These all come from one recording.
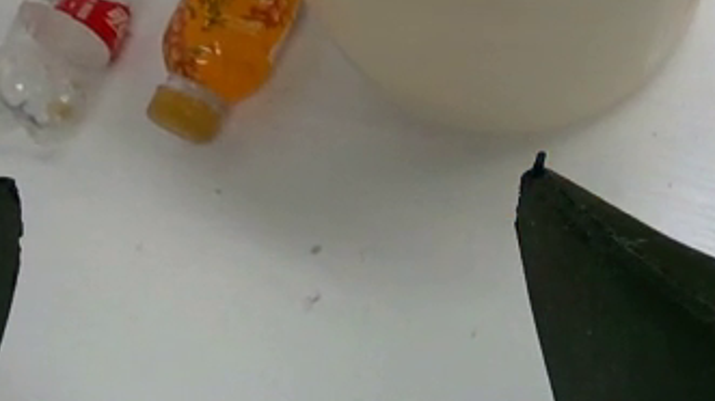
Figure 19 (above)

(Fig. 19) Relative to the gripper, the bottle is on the left.
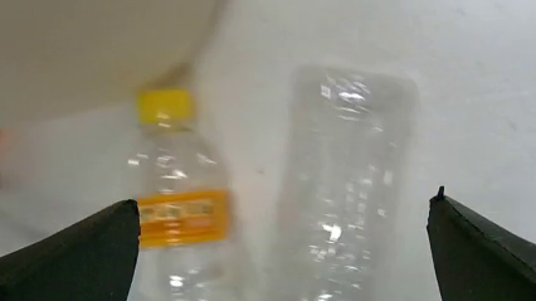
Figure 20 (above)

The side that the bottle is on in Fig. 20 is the right.
